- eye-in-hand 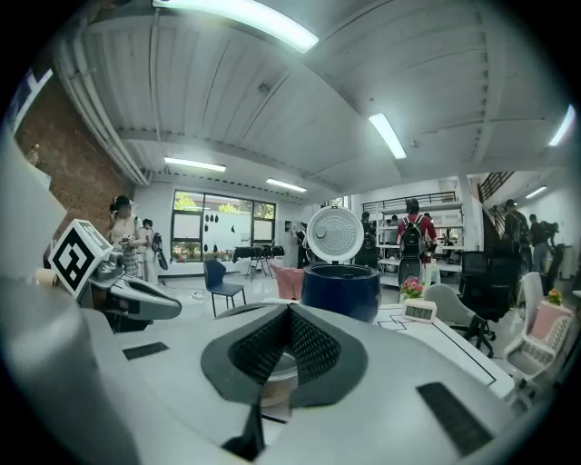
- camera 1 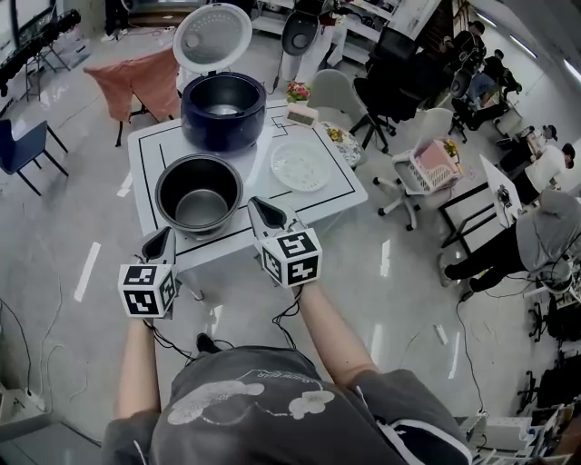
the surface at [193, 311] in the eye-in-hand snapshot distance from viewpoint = 1.7 m
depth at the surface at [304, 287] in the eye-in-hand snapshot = 0.5 m
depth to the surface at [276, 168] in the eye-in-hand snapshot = 2.9 m
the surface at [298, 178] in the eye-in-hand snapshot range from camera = 3.4 m
